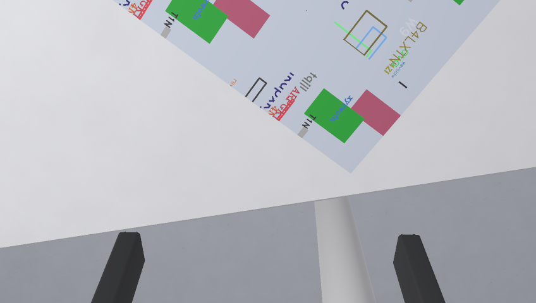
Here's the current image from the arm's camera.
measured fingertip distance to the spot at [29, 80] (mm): 349
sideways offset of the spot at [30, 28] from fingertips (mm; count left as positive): 189
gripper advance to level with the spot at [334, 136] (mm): 254
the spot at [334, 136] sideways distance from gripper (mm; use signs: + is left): -52
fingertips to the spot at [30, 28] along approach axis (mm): 287
